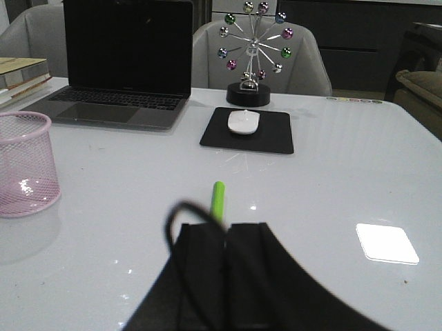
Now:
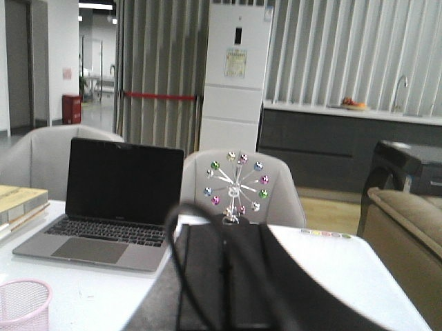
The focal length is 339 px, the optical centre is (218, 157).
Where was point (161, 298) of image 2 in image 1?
on the gripper
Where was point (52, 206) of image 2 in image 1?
[55, 81]
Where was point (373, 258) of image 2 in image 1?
[408, 117]
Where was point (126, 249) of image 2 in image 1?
[137, 112]
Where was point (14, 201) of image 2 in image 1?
[11, 67]
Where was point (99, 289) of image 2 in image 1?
[111, 143]
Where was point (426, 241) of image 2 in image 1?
out of view
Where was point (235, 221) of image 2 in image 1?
[254, 86]
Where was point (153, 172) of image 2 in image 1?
[159, 32]
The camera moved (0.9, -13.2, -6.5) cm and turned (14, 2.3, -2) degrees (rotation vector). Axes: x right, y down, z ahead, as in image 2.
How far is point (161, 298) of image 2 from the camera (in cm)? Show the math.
In image 1: it moves with the camera, so can't triangulate
Estimated depth ≈ 7.9 cm
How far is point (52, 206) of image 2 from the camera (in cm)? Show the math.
In image 1: (55, 81)
Lens distortion: small
Without the rotation = (55, 81) rotated by (-14, -2.3, 2) degrees = (44, 159)
Disparity in y = 159 - 206 = -47 px
Pixels from centre = 159 - 157 = 2 px
Depth = (focal length × move down - pixels from centre × move ahead) / disparity = (339 × (-13.2) - 2 × (-6.5)) / (-47) = (-4474.8 - (-13)) / (-47) = -4461.8 / (-47) = 94.9 cm
